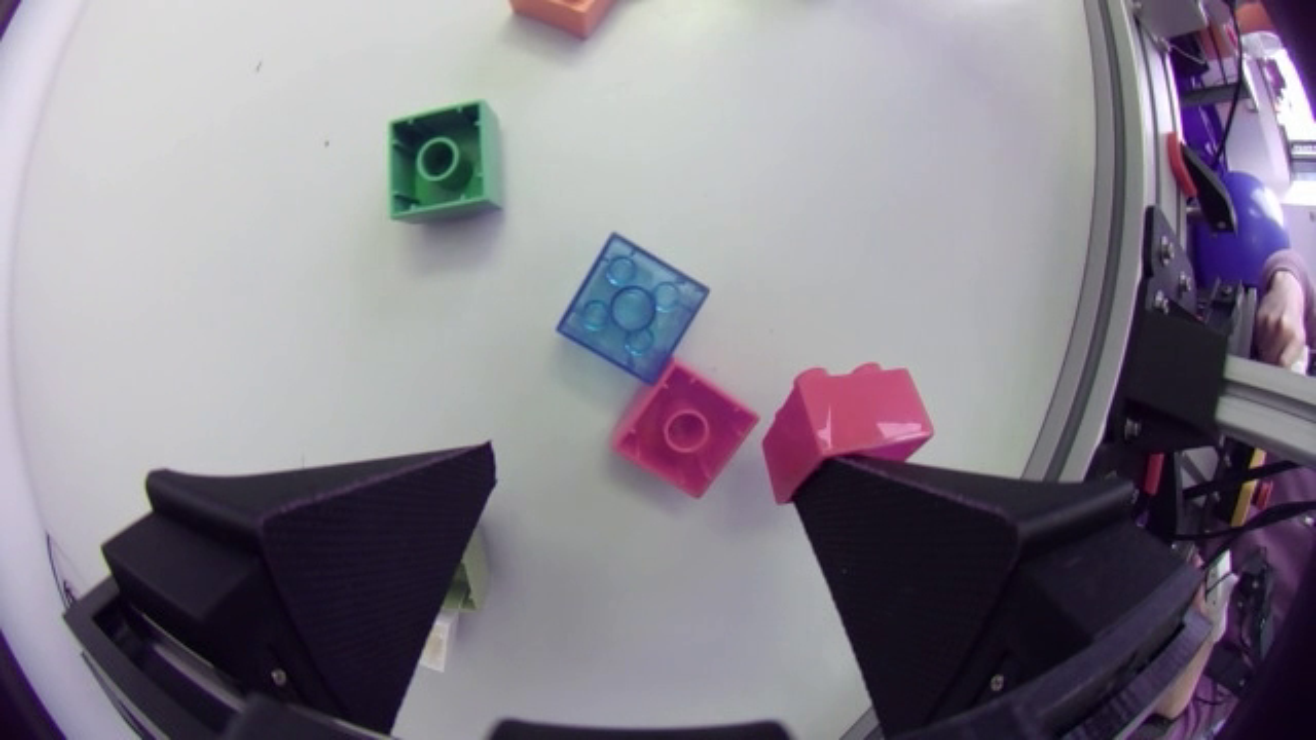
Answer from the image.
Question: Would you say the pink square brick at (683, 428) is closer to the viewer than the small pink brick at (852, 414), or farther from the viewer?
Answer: farther

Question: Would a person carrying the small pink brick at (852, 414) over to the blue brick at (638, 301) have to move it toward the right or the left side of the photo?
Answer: left

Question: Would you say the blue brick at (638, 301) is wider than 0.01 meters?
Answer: Yes

